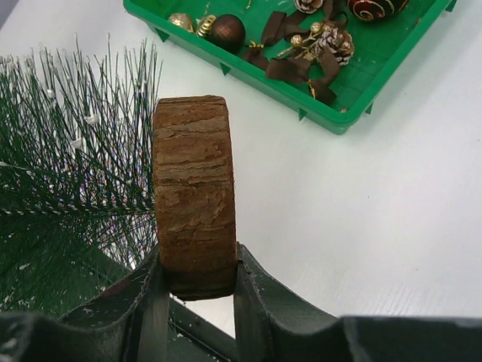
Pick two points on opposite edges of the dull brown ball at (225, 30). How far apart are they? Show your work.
Actual size ≈ 4.7 cm
Opposite edges: (212, 24), (244, 39)
Size in pixels = √((244 − 212)² + (39 − 24)²) = 35 px
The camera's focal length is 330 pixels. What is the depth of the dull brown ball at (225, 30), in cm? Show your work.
Distance = focal length × actual size ÷ size in pixels = 330 × 4.7 ÷ 35 = 44.3 cm
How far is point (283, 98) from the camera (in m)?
0.36
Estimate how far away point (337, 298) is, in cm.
33.9
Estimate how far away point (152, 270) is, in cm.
10.8
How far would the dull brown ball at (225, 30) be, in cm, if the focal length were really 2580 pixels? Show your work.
Distance = focal length × actual size ÷ size in pixels = 2580 × 4.7 ÷ 35 = 346.5 cm
